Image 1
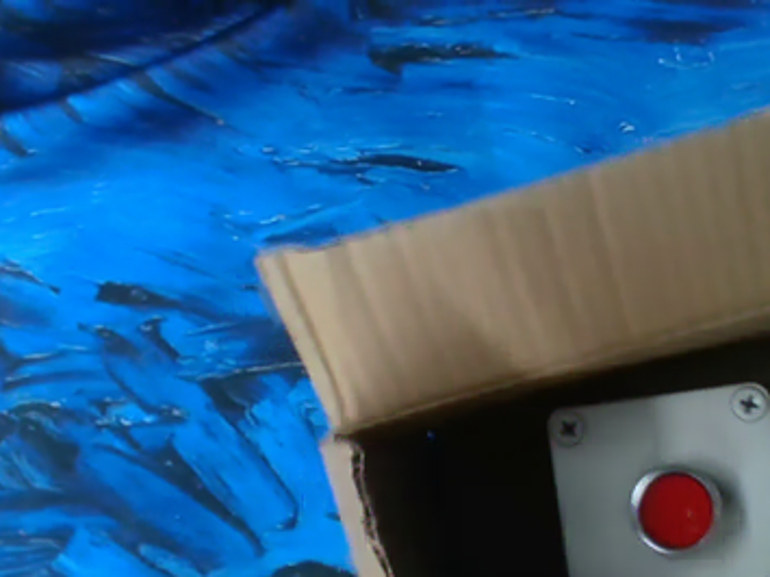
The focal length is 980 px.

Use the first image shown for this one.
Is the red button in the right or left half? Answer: right
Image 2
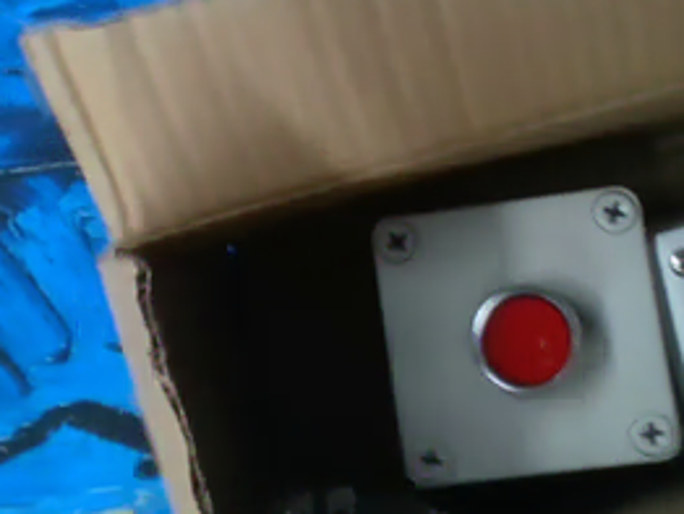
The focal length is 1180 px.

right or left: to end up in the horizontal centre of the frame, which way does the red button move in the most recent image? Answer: left
